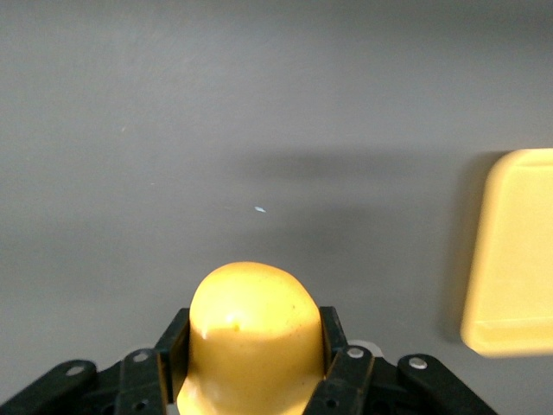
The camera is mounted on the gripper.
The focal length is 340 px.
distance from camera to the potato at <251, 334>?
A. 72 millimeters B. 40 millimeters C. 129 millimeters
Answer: C
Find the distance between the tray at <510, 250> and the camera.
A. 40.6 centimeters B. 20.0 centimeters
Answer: A
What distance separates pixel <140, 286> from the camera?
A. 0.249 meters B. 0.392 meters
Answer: B
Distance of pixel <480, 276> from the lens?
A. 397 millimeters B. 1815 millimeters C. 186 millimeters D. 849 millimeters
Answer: A
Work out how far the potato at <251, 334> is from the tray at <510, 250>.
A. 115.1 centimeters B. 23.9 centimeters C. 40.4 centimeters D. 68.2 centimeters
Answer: C
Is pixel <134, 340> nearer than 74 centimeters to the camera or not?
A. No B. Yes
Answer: B
